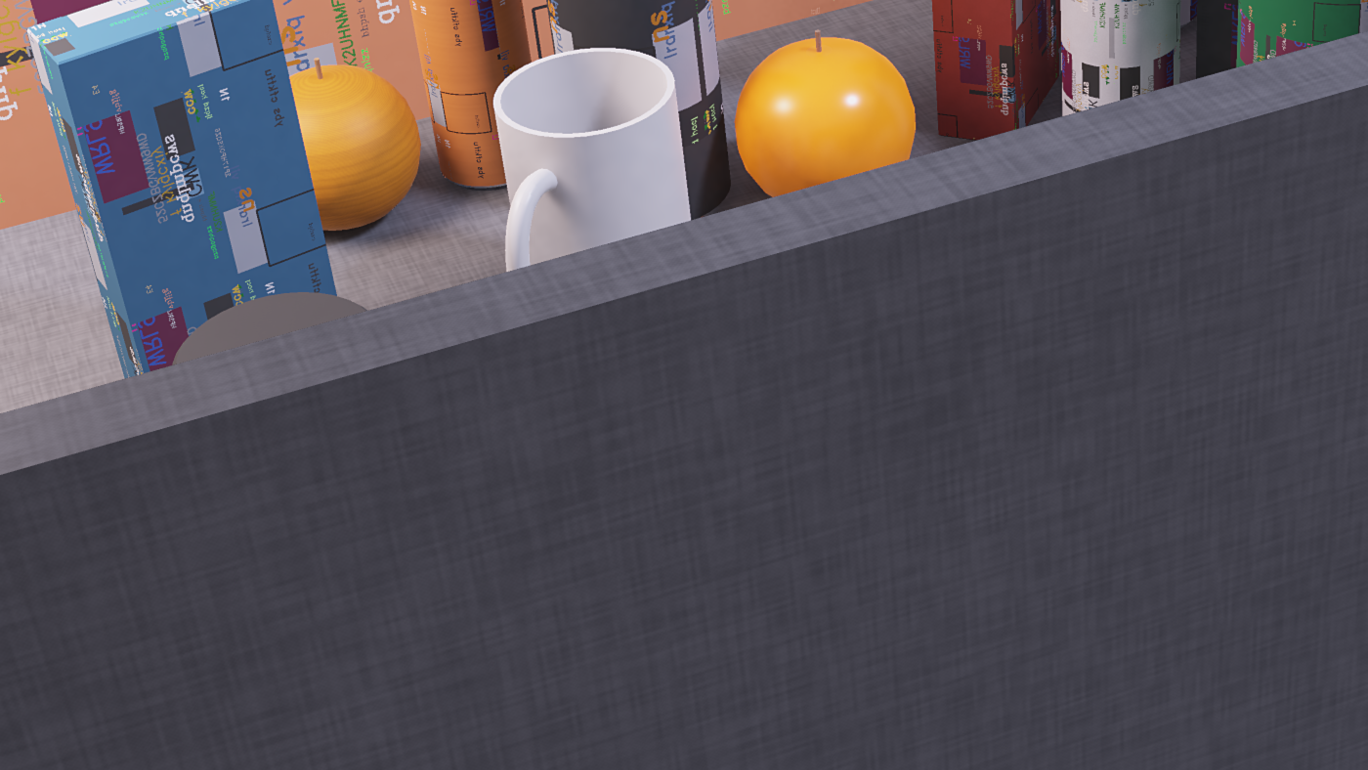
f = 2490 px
Check whether the surface at (x=596, y=491) lies at a greater depth than the mug at pixel (x=589, y=168). Format: JSON Answer: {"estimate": false}
Check whether the surface at (x=943, y=129) lies at a greater depth than the box at pixel (x=181, y=163). Format: JSON Answer: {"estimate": true}
Check whether the surface at (x=735, y=157) lies at a greater depth than the surface at (x=149, y=76). Format: JSON Answer: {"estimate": true}
Tell me the distance from the viewpoint to the surface at (x=836, y=64). In mm, please. Format: JSON Answer: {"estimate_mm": 1136}
What's the distance to the surface at (x=1081, y=29) from the camera position? In mm, please. Format: JSON Answer: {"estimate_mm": 1145}
Depth of the surface at (x=683, y=195) from the viewer? In mm, please. Format: JSON Answer: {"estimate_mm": 1085}
